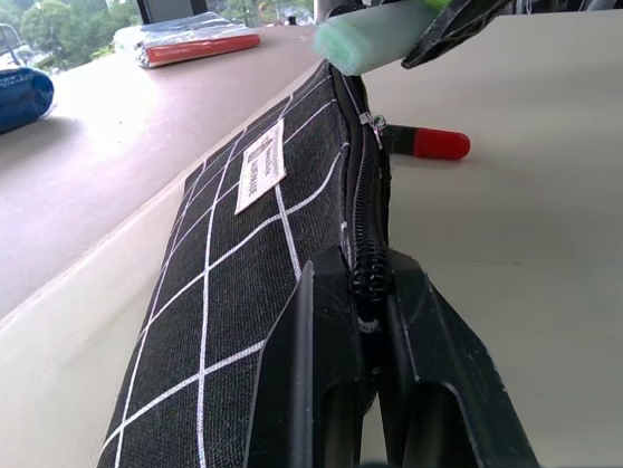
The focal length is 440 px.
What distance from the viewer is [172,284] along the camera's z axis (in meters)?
0.161

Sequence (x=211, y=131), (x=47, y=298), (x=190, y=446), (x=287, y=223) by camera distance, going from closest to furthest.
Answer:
(x=190, y=446) < (x=287, y=223) < (x=47, y=298) < (x=211, y=131)

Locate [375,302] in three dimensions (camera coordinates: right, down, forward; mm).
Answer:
(11, 12, 74)

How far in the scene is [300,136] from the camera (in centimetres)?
16.1

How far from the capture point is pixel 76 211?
0.279m

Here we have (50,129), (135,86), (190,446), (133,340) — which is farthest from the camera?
(135,86)

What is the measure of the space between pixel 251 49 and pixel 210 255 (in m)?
0.517

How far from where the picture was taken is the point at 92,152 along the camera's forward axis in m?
0.360

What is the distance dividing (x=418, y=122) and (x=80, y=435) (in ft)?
0.908

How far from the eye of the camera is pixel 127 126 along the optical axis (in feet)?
1.317

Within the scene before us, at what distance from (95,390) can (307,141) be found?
0.119m

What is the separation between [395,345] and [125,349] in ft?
0.470

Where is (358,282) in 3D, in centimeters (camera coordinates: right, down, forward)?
(0.8, 0.8, 7.6)

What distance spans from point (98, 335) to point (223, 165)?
9.3 centimetres

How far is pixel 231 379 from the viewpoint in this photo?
109 millimetres

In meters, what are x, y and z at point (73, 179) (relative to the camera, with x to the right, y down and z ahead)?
(-0.173, -0.039, 0.320)

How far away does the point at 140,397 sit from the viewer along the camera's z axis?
12.9 cm

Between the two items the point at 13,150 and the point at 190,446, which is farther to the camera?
the point at 13,150

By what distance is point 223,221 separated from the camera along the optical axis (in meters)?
0.165

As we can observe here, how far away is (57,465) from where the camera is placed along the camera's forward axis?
0.452 ft

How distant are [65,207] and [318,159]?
8.49 inches

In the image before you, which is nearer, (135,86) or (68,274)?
(68,274)

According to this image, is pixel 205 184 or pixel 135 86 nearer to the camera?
pixel 205 184
